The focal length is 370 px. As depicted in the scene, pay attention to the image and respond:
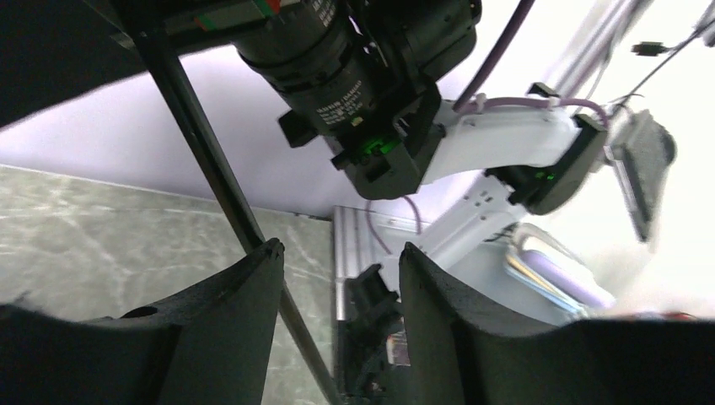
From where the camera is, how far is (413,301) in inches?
4.35

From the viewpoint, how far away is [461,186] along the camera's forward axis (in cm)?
80.0

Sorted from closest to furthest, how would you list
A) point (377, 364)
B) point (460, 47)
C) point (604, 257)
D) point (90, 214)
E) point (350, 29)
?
point (350, 29), point (460, 47), point (377, 364), point (90, 214), point (604, 257)

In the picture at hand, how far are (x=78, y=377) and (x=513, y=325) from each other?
6.8cm

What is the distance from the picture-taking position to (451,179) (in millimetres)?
785

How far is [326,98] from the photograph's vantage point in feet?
0.658

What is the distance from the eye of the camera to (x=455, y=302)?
8.5 centimetres

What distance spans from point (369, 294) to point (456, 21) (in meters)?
0.371

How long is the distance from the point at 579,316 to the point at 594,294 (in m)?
0.107

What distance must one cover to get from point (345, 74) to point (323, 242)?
54.3 cm

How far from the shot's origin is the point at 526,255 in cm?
75.6

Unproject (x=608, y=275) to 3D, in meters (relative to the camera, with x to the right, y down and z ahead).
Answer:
(1.048, 0.294, 1.500)

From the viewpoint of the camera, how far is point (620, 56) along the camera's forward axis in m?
0.563

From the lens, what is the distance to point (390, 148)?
0.233 metres

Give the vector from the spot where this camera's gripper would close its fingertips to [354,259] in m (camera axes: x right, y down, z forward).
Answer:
(0.002, 0.088, 0.556)

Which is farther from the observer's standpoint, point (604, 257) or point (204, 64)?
point (604, 257)

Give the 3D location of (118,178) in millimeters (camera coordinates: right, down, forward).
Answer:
(-454, -50, 688)

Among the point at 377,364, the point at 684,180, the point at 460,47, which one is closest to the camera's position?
the point at 460,47

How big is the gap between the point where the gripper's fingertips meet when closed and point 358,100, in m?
0.102

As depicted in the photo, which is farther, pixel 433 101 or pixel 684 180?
pixel 684 180

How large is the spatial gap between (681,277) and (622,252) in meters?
0.441

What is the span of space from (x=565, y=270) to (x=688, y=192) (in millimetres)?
850

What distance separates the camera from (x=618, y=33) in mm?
537

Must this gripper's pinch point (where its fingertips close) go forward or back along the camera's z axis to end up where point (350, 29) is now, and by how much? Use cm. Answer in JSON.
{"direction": "forward", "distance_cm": 3.7}

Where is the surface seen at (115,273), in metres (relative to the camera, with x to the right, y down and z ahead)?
(-0.365, 0.105, 0.547)

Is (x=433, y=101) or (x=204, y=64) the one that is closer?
(x=433, y=101)

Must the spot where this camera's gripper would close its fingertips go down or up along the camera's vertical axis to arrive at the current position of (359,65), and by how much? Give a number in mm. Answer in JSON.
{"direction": "up", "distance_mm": 94}
